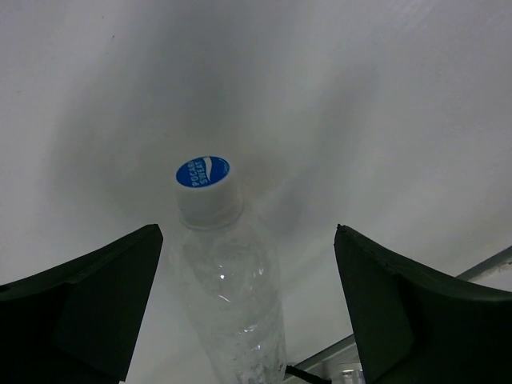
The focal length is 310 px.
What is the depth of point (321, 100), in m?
0.16
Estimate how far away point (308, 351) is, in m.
0.34
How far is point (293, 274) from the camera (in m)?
0.25
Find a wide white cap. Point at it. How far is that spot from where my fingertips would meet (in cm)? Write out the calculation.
Where the fingertips would meet: pixel (244, 231), depth ≈ 14.9 cm
Wide white cap: pixel (209, 195), depth ≈ 17.2 cm
Forward = object depth − fingertip depth = 17.2 − 14.9 = 2.3 cm
Right of the fingertips ≈ -2.1 cm
Down from the fingertips ≈ -1.7 cm
Straight-line distance = √(forward² + right² + down²) = √(2.3² + (-2.1)² + (-1.7)²) = 3.5 cm
